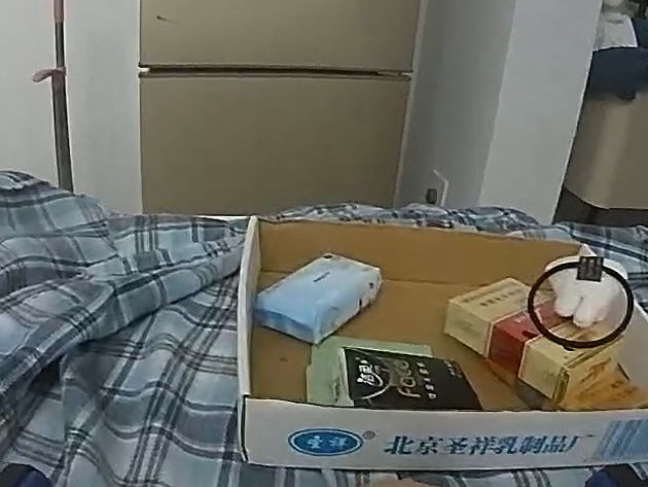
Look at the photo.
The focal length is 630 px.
[INFO] the blue tissue pack aperture needed: 4.4 centimeters
[INFO] lens-to-blue tissue pack distance: 35.4 centimeters
